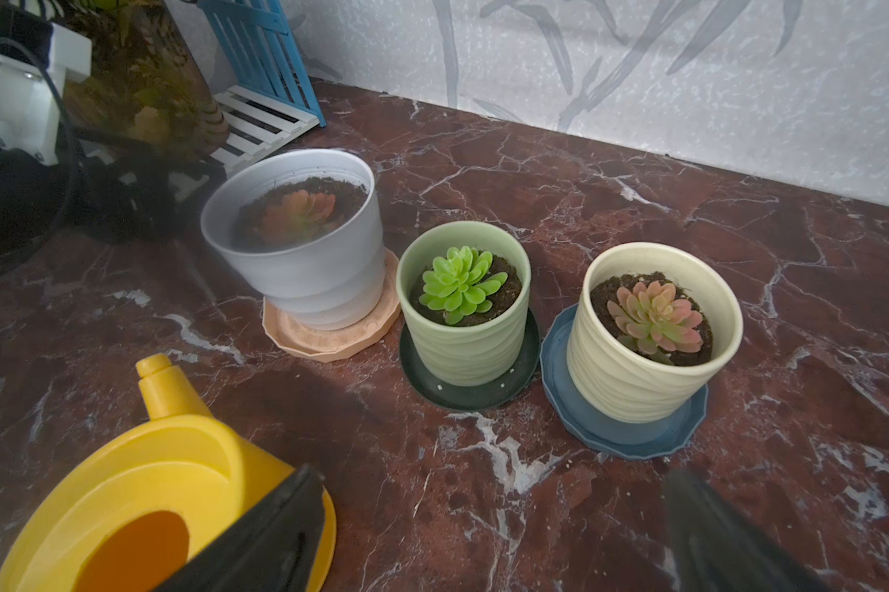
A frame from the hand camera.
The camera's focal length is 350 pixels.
Q1. What left-right shift would put the TCP in line with the blue saucer at (635, 442)?
A1. Right: 11.2cm.

Q2. Which side would I find the succulent at (456, 293) on relative to my fingers, left or right?
A2. Left.

Q3. In end-effector terms, how much left/right and up/down until the tool tip points at the yellow watering can at (162, 490)?
A3. Left: 15.2cm / down: 6.6cm.

Q4. The yellow watering can at (162, 490): still ahead of the fingertips after they advance 3cm in the direction they face? Return a boolean.
A4. True

Q5. Distance from the jaw tips to the blue saucer at (635, 442) along the approach axis?
A5. 13.6cm.

